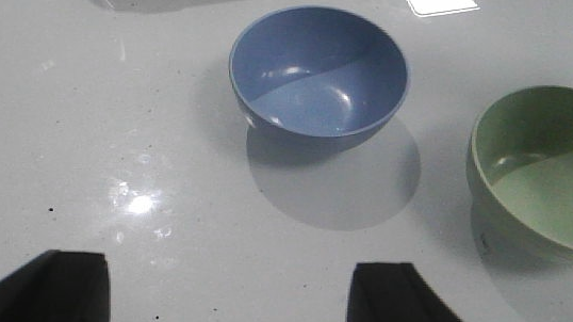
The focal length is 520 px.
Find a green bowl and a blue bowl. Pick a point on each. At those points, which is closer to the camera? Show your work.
Green bowl: at (523, 142), depth ≈ 40.0 cm
Blue bowl: at (318, 76), depth ≈ 45.3 cm
Compare the depths: 40.0 < 45.3
Closer to the camera: green bowl
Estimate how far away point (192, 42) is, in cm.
48.8
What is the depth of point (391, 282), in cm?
10.0
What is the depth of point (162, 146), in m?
0.421
